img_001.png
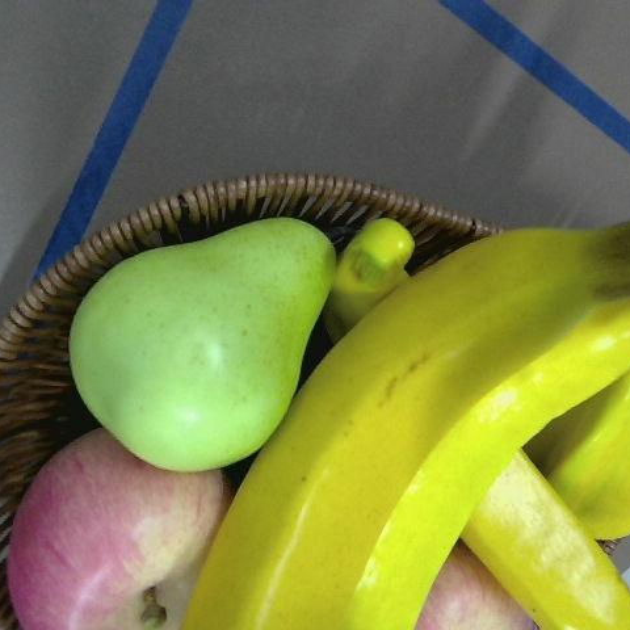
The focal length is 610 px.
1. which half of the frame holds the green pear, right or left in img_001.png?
left
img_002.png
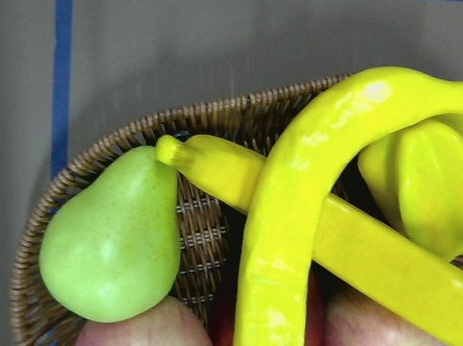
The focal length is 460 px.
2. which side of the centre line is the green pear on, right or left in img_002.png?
left
